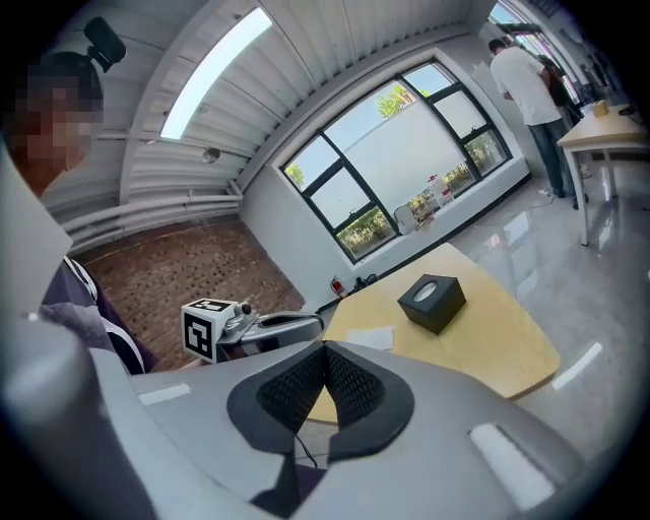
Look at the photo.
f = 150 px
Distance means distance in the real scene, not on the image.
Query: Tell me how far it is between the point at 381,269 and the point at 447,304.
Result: It comes to 2.1 m.
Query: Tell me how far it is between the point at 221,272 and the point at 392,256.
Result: It comes to 2.4 m.
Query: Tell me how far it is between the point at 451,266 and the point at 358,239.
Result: It comes to 2.2 m.
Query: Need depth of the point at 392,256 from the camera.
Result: Close to 2.2 m.
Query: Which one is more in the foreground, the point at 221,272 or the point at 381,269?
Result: The point at 221,272 is closer to the camera.
